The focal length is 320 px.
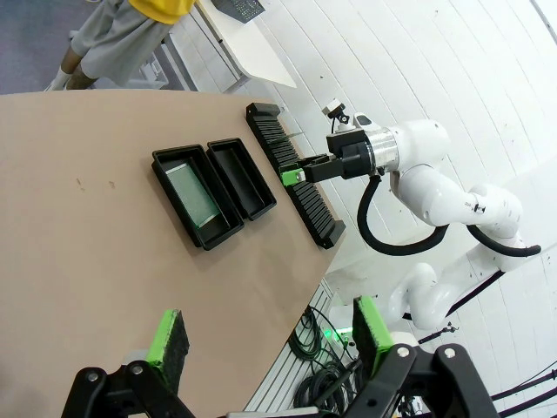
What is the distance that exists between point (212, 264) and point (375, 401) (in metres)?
0.49

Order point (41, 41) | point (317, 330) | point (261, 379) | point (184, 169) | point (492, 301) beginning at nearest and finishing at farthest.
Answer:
point (261, 379) → point (184, 169) → point (317, 330) → point (41, 41) → point (492, 301)

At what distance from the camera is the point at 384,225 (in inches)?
80.48

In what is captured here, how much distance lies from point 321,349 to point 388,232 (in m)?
1.29

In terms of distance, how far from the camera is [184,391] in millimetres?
376

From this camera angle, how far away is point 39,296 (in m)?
0.28

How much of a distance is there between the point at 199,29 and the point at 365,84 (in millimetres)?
1426

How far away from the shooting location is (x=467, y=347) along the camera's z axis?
1.96 m

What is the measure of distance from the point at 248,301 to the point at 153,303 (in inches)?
8.19

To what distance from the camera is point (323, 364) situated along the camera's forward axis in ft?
3.01

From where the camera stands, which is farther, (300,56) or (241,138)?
(300,56)

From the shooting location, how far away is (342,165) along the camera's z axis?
548mm

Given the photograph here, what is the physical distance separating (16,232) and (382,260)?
2.08 m

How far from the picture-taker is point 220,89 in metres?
2.29

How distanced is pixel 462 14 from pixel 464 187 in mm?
1144

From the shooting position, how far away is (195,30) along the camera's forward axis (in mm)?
2231

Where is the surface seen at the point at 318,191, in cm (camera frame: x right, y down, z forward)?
(13.7, -7.5, 104.9)

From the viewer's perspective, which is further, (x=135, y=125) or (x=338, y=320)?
(x=338, y=320)

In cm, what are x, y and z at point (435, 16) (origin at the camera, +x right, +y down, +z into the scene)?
(101.2, -125.5, 155.4)

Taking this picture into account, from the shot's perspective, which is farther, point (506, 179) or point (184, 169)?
point (506, 179)

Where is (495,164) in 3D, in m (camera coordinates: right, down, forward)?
(1.357, -0.306, 1.612)

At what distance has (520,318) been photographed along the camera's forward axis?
68.35 inches

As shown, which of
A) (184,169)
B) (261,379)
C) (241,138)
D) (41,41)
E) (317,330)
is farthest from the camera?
(41,41)
